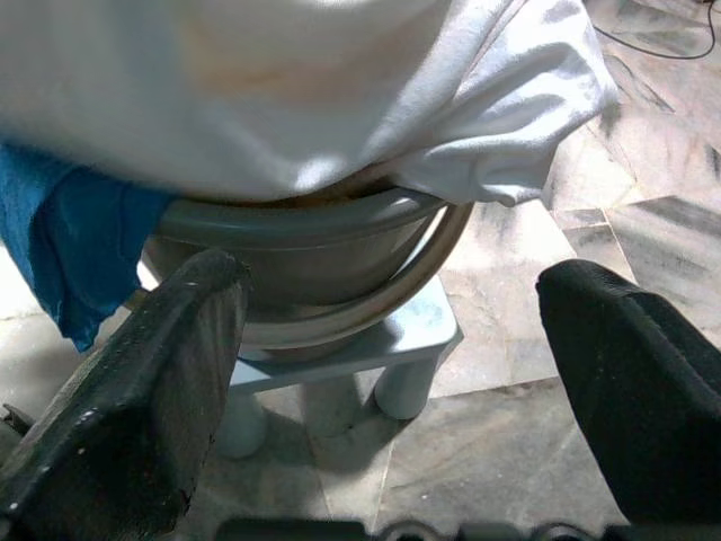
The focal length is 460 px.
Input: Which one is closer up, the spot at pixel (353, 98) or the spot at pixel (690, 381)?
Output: The spot at pixel (690, 381)
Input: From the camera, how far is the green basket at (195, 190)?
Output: This photo doesn't show any green basket.
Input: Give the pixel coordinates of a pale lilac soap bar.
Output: I can't tell, because I don't see any pale lilac soap bar.
